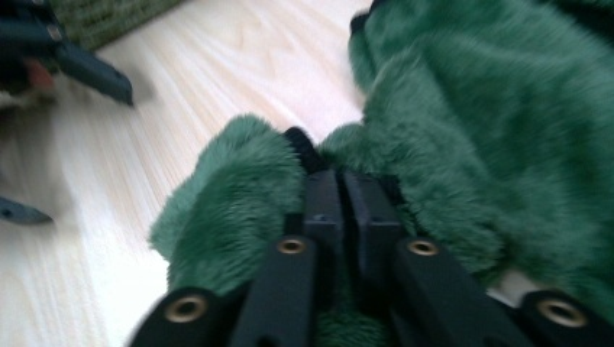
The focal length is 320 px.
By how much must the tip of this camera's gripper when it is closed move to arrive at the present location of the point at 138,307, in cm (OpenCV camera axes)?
(-8.0, 5.0, 1.9)

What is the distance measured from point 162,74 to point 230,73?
0.171 feet

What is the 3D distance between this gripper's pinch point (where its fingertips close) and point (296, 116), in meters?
0.067

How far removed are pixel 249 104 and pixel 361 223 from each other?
12.3 centimetres

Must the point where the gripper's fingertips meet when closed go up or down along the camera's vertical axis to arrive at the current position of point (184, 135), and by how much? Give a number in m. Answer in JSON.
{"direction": "up", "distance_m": 0.028}

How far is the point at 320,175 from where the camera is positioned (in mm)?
102

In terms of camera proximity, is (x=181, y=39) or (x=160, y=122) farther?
(x=181, y=39)

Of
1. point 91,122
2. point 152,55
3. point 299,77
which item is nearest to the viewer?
point 299,77

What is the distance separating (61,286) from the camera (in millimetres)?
145

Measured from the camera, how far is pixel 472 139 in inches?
4.08

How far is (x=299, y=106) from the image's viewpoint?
0.169 m

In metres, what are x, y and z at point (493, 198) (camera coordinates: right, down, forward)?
(0.056, 0.008, 0.093)

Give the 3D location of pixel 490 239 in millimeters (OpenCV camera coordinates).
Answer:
(51, 19, 88)

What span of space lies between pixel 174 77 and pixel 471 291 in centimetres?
20.8

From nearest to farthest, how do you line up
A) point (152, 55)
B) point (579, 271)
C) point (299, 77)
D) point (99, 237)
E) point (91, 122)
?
point (579, 271) < point (99, 237) < point (299, 77) < point (91, 122) < point (152, 55)

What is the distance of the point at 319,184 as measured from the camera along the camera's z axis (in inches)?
3.71

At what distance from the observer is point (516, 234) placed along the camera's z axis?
0.290ft

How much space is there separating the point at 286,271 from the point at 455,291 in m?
0.031

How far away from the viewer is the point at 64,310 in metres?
0.138

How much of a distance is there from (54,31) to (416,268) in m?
0.220

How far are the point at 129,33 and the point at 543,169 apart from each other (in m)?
0.284

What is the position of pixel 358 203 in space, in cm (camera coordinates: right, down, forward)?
(1.4, 0.8, 8.4)

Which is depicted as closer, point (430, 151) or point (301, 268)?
point (301, 268)

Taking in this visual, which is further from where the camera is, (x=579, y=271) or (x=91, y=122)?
(x=91, y=122)

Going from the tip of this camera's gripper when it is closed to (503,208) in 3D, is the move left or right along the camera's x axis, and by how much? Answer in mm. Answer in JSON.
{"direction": "right", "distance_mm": 49}

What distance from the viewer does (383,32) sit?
14.7 cm

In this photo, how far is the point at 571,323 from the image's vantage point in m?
0.052
